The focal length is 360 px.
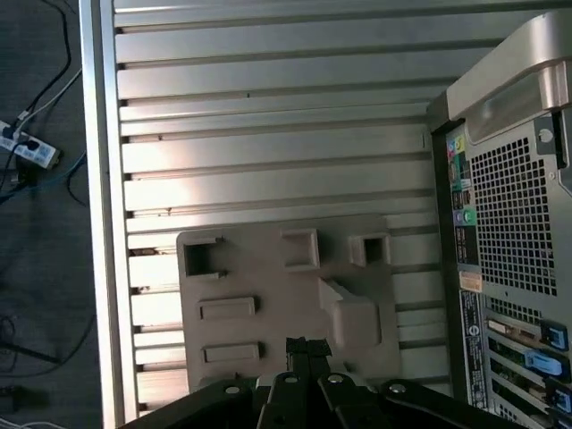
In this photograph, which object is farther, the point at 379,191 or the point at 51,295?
the point at 51,295

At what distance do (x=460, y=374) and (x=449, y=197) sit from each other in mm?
178

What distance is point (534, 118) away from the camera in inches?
8.96

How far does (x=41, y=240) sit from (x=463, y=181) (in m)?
1.309

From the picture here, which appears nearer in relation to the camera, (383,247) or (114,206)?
(383,247)

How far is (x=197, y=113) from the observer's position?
37.6 centimetres

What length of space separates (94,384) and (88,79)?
1.151 metres

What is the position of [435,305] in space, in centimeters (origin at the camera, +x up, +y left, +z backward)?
(-9.1, -16.1, -37.4)

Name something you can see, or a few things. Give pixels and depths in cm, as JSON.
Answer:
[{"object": "power strip", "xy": [31, 147], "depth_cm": 117.4}, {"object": "tray", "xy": [268, 268], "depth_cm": 36.3}]

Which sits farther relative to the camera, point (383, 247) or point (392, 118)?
point (392, 118)

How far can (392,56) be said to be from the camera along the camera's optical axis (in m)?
0.381

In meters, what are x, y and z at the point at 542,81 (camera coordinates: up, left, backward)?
(0.087, -0.163, -0.221)

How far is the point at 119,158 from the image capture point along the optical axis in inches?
14.61

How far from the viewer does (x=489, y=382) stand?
34.7 cm

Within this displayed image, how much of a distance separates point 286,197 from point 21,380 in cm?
130.6

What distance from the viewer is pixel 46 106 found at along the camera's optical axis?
121.8cm

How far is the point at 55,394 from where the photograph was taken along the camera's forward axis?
1170 millimetres

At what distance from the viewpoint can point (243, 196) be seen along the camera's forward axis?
37.2cm
